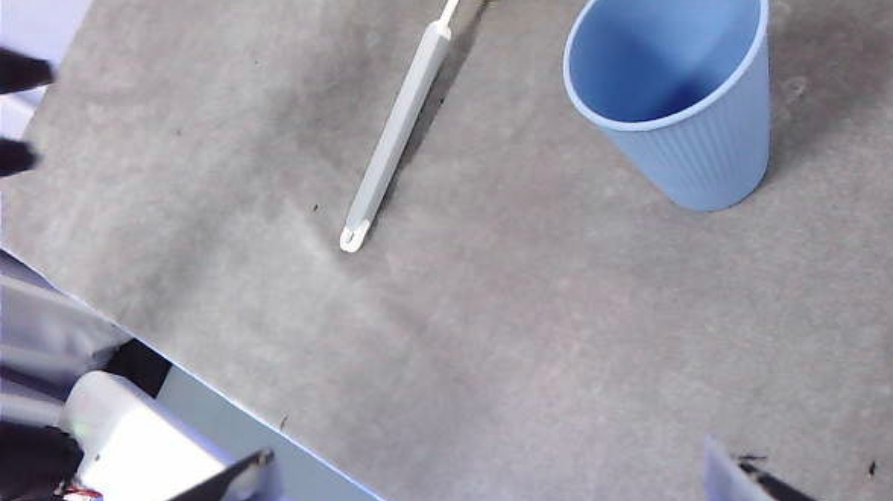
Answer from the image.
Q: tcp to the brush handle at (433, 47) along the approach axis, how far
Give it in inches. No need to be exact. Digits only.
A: 15
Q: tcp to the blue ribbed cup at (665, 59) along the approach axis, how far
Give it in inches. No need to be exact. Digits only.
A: 10
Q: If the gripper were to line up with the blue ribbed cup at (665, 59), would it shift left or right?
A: right
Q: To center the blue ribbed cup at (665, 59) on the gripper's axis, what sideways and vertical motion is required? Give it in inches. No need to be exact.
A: 3 to the right and 3 up
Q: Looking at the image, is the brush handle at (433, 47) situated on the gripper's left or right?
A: left
